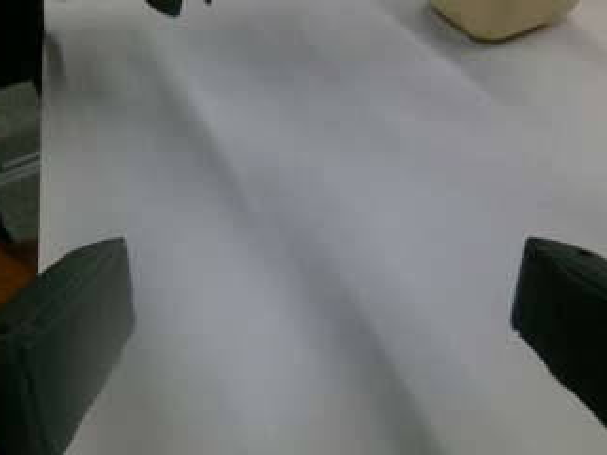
What's the camera depth reading for point (401, 372)?
[A] 16.0 cm
[B] 4.6 cm
[C] 8.6 cm
Answer: A
Along the viewing direction, how far away is point (312, 363)?
[A] 10.0 cm
[B] 16.5 cm
[C] 6.1 cm
Answer: B
Check the photo: how much farther is point (54, 236) than point (551, 412)?
[A] 6.1 cm
[B] 2.8 cm
Answer: A
